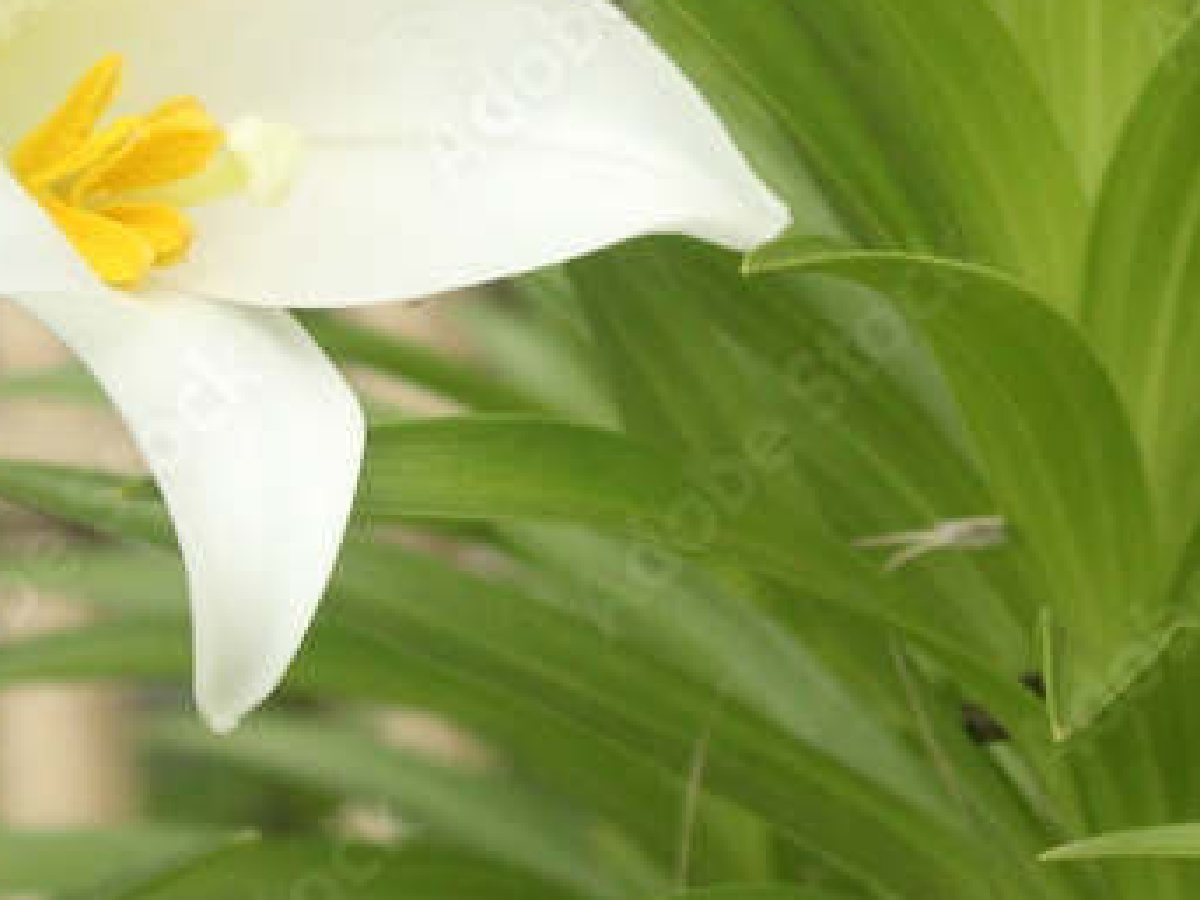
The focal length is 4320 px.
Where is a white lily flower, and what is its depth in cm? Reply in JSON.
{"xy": [222, 1], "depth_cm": 44.9}
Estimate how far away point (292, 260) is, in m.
0.429
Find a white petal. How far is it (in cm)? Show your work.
Location: (400, 106)
Edge pixels: (29, 36), (785, 211)
Span in pixels = √((785 − 29)² + (211 − 36)²) = 776 px
True span ≈ 7.9 cm
Distance from the camera = focal length × true span / span in pixels = 4320 × 7.9 / 776 = 44.0 cm
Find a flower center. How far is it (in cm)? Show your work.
Location: (145, 173)
Edge pixels: (15, 180), (302, 162)
Span in pixels = √((302 − 15)² + (180 − 162)²) = 288 px
True span ≈ 2.9 cm
Distance from the camera = focal length × true span / span in pixels = 4320 × 2.9 / 288 = 43.5 cm
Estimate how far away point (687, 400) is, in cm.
47.7
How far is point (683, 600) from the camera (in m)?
0.495
